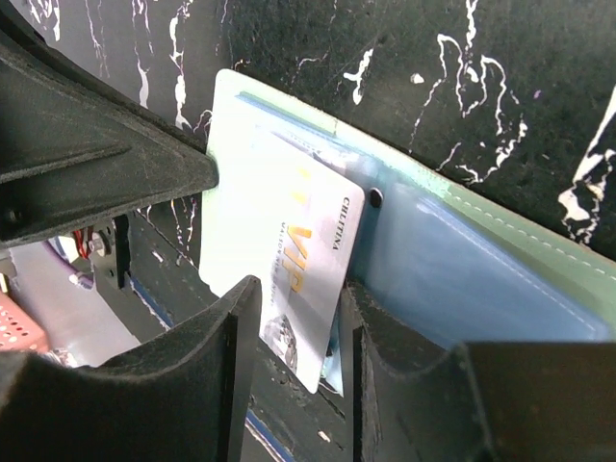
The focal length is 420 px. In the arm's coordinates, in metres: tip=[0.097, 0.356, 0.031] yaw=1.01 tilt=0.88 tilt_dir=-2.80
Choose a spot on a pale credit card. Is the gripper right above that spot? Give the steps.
Pale credit card: pixel (289, 206)
Where the gripper would land: (299, 283)
Error right in the image ~ -0.008 m
Error up in the image ~ 0.027 m
Image right, in the arm's axes = (cos(yaw), sin(yaw)) = (cos(1.01), sin(1.01)) = (0.532, 0.847)
Image up, in the arm's axes = (-sin(yaw), cos(yaw)) = (-0.847, 0.532)
Move = error right * image right + error up * image up = -0.008 * (0.532, 0.847) + 0.027 * (-0.847, 0.532) = (-0.027, 0.008) m
Target = tip + move = (0.097, 0.356) + (-0.027, 0.008) = (0.070, 0.364) m
Length of the move = sqrt((-0.027)**2 + 0.008**2) = 0.028 m
Lined up (within 0.02 m)? 0.028 >= 0.02, so no
